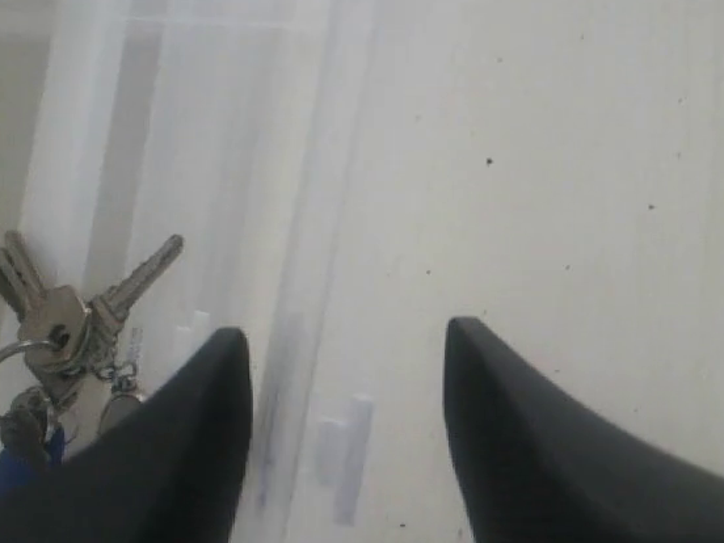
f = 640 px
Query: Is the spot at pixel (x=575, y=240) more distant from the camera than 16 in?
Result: No.
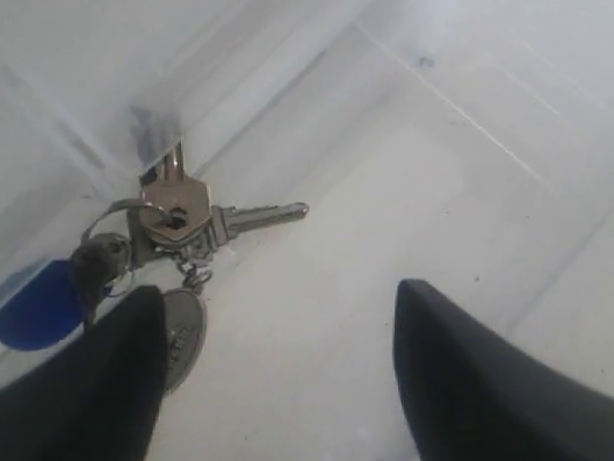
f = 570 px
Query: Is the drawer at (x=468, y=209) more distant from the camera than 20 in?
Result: No.
